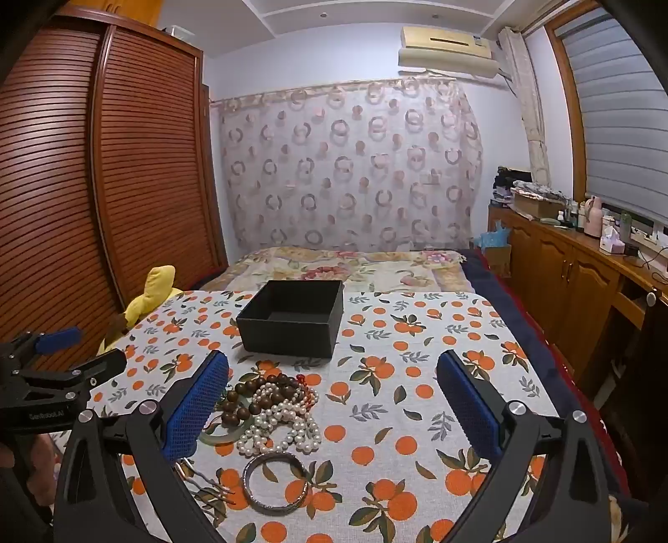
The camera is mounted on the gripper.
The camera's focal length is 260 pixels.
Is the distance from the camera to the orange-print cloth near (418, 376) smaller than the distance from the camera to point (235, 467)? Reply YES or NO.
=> NO
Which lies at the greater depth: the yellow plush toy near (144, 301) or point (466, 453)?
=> The yellow plush toy near (144, 301)
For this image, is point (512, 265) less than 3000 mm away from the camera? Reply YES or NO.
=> YES
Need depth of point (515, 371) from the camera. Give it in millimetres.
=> ~255 mm
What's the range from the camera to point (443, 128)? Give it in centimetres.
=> ~173 cm
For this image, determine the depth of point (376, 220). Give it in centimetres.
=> ~216 cm
